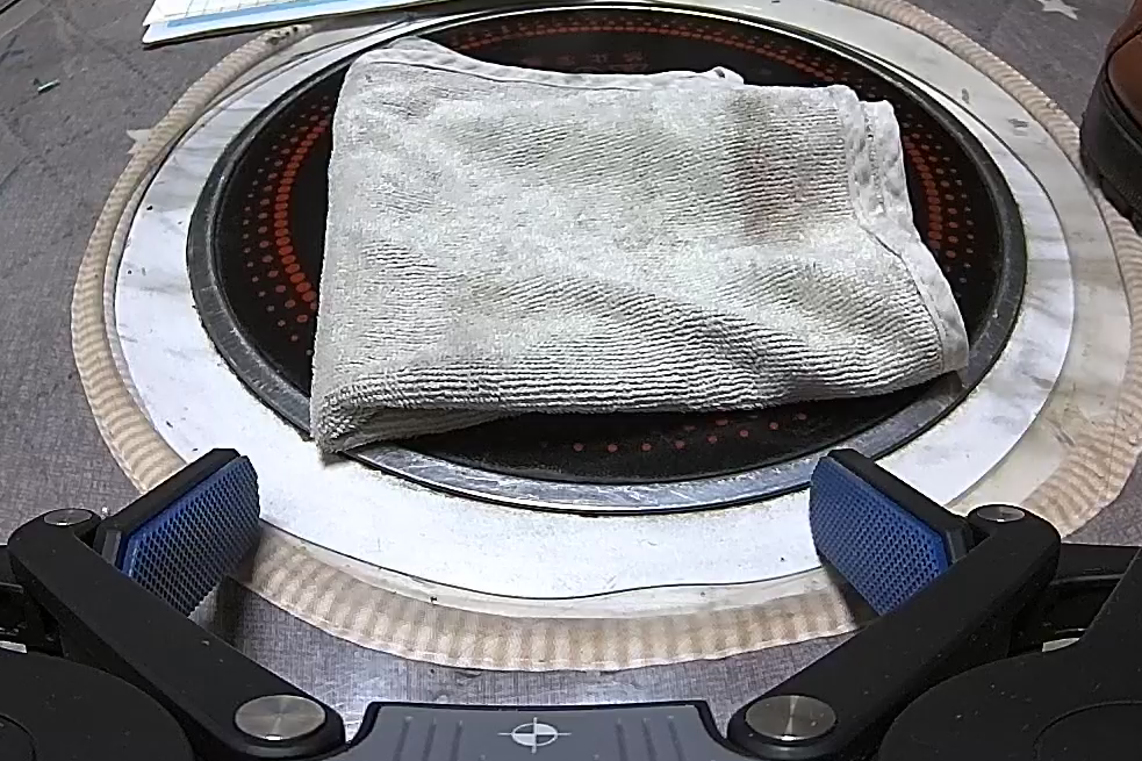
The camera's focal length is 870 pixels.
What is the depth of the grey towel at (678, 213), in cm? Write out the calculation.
Actual size ≈ 14.6 cm
Opposite edges: (326, 251), (905, 189)
Size in the image = √((905 - 326)² + (251 - 189)²) = 582 px
Depth = focal length · actual size / size in the image = 870 · 14.6 / 582 = 21.8 cm
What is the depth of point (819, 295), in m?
0.18
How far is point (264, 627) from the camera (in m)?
0.14
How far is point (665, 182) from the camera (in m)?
0.22
